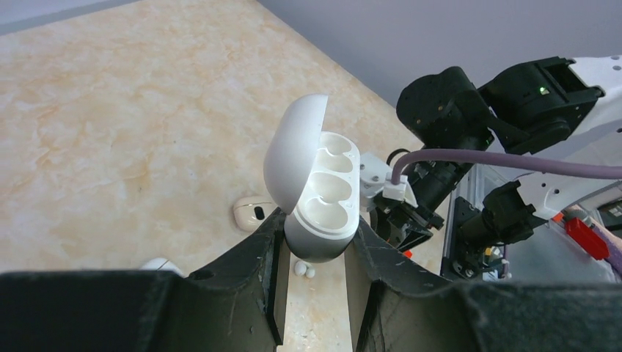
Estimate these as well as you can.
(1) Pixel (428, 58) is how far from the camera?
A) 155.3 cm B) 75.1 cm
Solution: B
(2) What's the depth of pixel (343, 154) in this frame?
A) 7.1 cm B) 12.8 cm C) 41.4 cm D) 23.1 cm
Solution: B
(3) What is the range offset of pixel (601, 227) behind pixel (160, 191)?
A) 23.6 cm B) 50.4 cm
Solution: B
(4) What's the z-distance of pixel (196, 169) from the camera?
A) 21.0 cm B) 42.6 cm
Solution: B
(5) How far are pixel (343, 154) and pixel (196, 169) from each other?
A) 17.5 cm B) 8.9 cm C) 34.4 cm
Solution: C
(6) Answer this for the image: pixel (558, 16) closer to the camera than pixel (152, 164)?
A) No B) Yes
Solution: A
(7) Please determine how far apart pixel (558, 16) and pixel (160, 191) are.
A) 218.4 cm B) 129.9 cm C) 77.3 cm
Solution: C
